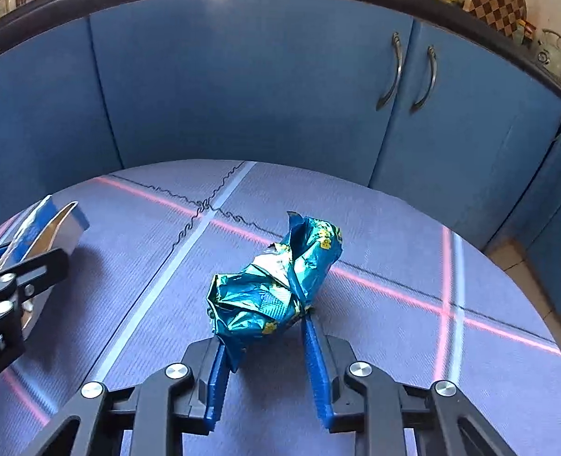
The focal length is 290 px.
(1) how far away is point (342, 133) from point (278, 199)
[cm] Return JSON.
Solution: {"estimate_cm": 22.5}
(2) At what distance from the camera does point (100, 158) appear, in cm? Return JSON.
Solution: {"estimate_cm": 28.6}
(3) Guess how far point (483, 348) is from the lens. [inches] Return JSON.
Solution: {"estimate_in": 5.1}
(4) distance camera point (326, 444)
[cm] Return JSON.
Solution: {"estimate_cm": 9.8}
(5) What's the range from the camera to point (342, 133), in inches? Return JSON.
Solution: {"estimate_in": 14.7}
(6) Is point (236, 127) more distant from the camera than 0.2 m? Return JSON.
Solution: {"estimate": true}
